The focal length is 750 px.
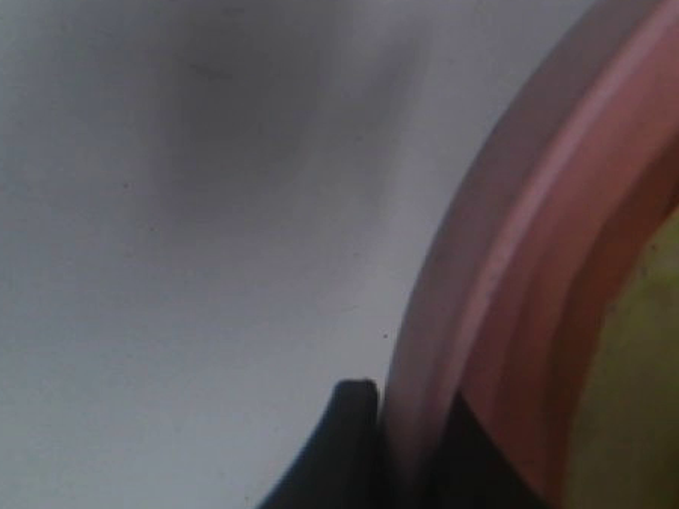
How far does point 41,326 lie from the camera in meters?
0.21

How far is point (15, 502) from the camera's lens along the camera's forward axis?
224mm

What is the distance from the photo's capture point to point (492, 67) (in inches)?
10.12

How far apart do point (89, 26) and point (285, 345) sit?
11.2 cm

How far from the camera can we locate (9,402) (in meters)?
0.22

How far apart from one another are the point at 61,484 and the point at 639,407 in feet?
0.57

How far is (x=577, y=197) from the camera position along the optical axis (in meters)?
0.12

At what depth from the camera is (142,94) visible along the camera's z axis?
210 millimetres

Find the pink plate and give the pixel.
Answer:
[510, 252]

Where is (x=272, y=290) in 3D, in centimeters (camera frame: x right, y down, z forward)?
(-2.1, 1.1, 24.2)

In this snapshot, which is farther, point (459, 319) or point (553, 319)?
point (553, 319)

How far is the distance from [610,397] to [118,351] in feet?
0.50

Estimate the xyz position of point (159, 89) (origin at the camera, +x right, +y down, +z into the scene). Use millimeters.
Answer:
(-50, -46, 212)

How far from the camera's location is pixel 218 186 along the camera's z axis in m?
0.23

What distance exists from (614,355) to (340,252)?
0.14m

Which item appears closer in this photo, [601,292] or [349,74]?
[601,292]

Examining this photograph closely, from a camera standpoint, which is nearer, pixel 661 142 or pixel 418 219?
pixel 661 142

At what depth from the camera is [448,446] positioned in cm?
9.3
